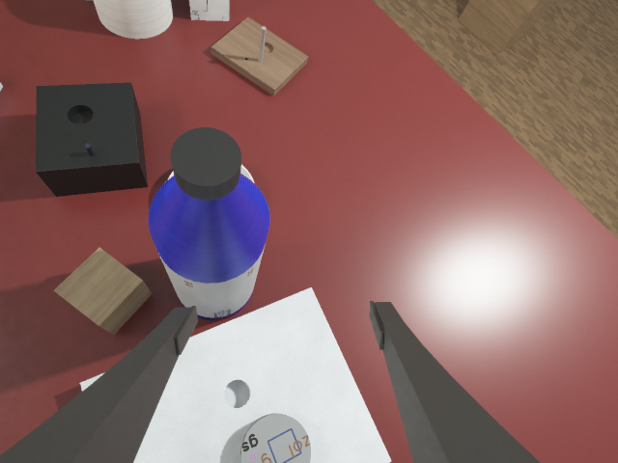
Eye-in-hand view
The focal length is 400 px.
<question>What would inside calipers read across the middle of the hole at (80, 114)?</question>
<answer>21 millimeters.</answer>
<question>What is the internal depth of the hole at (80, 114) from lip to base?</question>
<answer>9 millimeters.</answer>
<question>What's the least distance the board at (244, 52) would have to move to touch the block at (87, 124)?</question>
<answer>114 millimeters.</answer>
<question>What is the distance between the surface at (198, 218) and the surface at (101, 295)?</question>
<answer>155 millimeters.</answer>
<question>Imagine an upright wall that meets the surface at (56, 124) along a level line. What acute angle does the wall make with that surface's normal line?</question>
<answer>0 deg.</answer>
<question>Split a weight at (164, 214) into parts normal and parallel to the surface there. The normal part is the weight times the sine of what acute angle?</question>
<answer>27 deg.</answer>
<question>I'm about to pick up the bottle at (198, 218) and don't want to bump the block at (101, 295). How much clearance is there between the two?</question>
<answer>21 millimeters.</answer>
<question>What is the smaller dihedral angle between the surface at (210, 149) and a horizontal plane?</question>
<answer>0 deg.</answer>
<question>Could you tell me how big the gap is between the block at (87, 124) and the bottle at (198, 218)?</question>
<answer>82 millimeters.</answer>
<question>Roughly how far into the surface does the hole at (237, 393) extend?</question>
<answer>11 millimeters.</answer>
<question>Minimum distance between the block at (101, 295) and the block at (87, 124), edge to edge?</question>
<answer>73 millimeters.</answer>
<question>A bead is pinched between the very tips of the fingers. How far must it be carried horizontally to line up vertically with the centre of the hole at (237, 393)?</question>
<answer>27 millimeters.</answer>
